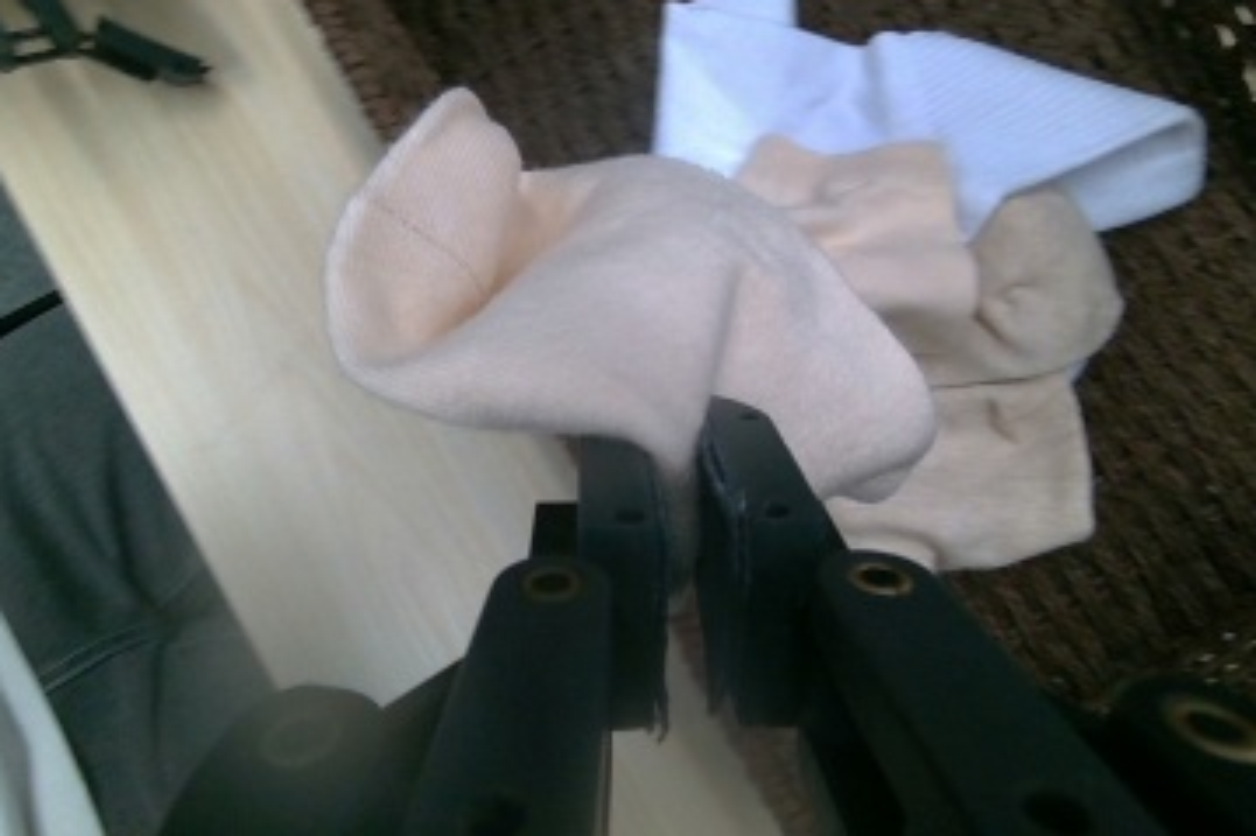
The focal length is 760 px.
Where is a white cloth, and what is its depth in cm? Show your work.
Location: (1037, 127)
Edge pixels: (664, 60), (1192, 196)
Size in the image = √((1192 − 664)² + (196 − 60)²) = 545 px
Actual size ≈ 19.0 cm
Depth = focal length × actual size / size in the image = 760 × 19.0 / 545 = 26.5 cm
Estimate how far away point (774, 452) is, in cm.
9.2
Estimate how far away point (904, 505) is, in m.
0.25
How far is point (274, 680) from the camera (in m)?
0.31
